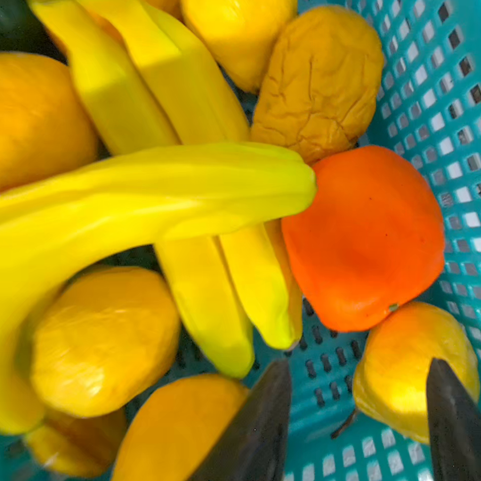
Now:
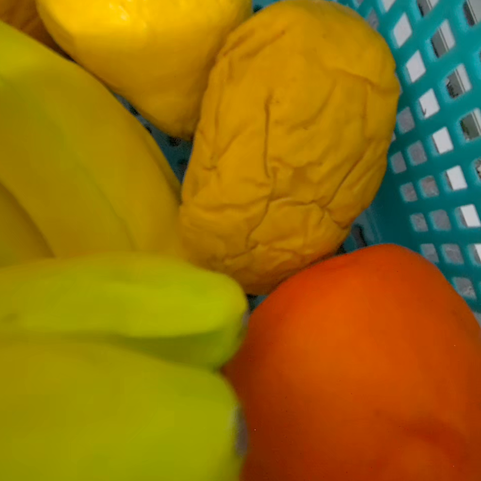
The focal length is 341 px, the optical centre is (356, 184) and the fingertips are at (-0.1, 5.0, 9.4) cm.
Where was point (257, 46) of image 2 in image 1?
[305, 30]
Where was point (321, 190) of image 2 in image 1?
[338, 112]
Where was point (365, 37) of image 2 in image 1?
[363, 27]
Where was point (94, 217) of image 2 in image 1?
[214, 125]
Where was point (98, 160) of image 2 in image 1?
[217, 94]
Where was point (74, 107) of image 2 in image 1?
[207, 64]
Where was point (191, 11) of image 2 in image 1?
[266, 11]
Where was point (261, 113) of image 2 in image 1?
[307, 65]
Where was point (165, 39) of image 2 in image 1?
[252, 27]
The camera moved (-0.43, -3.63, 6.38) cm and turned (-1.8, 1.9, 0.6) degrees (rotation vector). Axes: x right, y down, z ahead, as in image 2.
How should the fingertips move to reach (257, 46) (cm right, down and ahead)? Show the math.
In image 1: (305, 30)
Lens distortion: small
Without the rotation = (305, 30) rotated by (1.8, -1.9, -0.6) degrees = (291, 17)
Parallax in x = 291 − 257 = 34 px
Pixels from centre = 291 − 356 = -65 px
Depth = (focal length × move right − pixels from centre × move ahead) ÷ parallax = (341 × (-0.43) − (-65) × 6.38) ÷ 34 = (-146.63 − (-414.7)) ÷ 34 = 268.07 ÷ 34 = 7.9 cm
Right of the camera ≈ -2.3 cm
Down from the camera ≈ -3.0 cm
From the fingertips = (right, down, depth) − fingertips = (-2.3, -3.0, 7.9) − (-0.1, 5.0, 9.4) = (-2.2, -8.0, -1.5) cm
If I closed now, would that point be between the fingertips? no
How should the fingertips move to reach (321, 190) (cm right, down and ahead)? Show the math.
In image 1: (338, 112)
Lens distortion: small, but non-square pixels can throw off triangulation
Estimated depth ≈ 8.8 cm
Right of the camera = (x − centre x) × depth ÷ focal length = (321 − 356) × 8.8 ÷ 341 = -0.9 cm
Down from the camera = (y − centre y) × depth ÷ focal length = (190 − 184) × 8.8 ÷ 341 = 0.2 cm
From the fingertips = (right, down, depth) − fingertips = (-0.9, 0.2, 8.8) − (-0.1, 5.0, 9.4) = (-0.8, -4.8, -0.6) cm
If I closed now, would that point be between the fingertips? no
